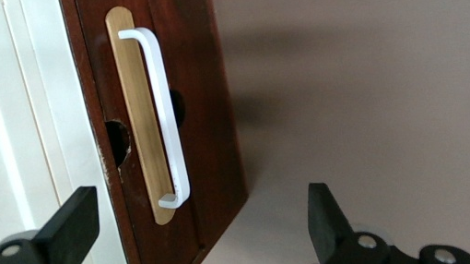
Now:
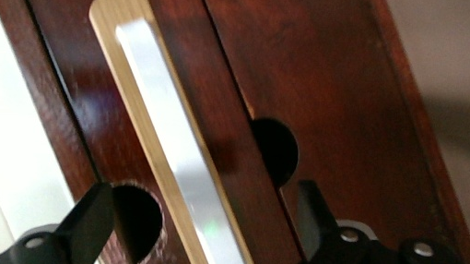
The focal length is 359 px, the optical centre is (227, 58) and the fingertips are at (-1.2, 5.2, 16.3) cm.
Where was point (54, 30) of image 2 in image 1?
[88, 25]
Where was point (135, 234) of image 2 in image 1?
[116, 149]
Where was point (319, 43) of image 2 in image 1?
[195, 55]
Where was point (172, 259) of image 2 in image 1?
[132, 165]
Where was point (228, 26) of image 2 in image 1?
[162, 38]
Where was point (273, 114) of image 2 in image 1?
[177, 89]
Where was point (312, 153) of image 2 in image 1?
[191, 112]
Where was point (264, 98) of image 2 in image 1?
[174, 79]
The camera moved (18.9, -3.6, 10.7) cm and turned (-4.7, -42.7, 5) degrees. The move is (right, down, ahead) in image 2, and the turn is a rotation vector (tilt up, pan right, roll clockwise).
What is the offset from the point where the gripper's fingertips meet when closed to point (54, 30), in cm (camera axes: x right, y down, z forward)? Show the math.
Same point in image 1: (88, 25)
Lens distortion: small
With the camera's turn undone = (88, 25) rotated by (4.7, 42.7, -5) degrees = (365, -6)
Shift in x = 365 - 54 = 311 px
Pixels from centre = 365 - 227 = 138 px
Depth = (focal length * move right - pixels from centre * move ahead) / shift = (359 * 18.9 - 138 * 10.7) / 311 = (6785.1 - 1476.6) / 311 = 5308.5 / 311 = 17.1 cm
Right of the camera = (x - centre x) * depth / focal length = (54 - 227) * 17.1 / 359 = -8.2 cm
Down from the camera = (y - centre y) * depth / focal length = (30 - 58) * 17.1 / 359 = -1.3 cm
Offset = (right, down, depth) - fingertips = (-8.2, -1.3, 17.1) - (-1.2, 5.2, 16.3) = (-7.0, -6.5, 0.8) cm
Would closing now pinch that exact spot? no
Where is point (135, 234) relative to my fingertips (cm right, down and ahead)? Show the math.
Same point in image 1: (116, 149)
Lens distortion: small
With the camera's turn undone = (116, 149) rotated by (4.7, 42.7, -5) degrees = (406, 119)
Shift in x = 406 - 135 = 271 px
Pixels from centre = 406 - 227 = 179 px
Depth = (focal length * move right - pixels from centre * move ahead) / shift = (359 * 18.9 - 179 * 10.7) / 271 = (6785.1 - 1915.3) / 271 = 4869.8 / 271 = 18.0 cm
Right of the camera = (x - centre x) * depth / focal length = (135 - 227) * 18.0 / 359 = -4.6 cm
Down from the camera = (y - centre y) * depth / focal length = (234 - 58) * 18.0 / 359 = 8.8 cm
Offset = (right, down, depth) - fingertips = (-4.6, 8.8, 18.0) - (-1.2, 5.2, 16.3) = (-3.4, 3.6, 1.7) cm
Would closing now pinch that exact spot? no
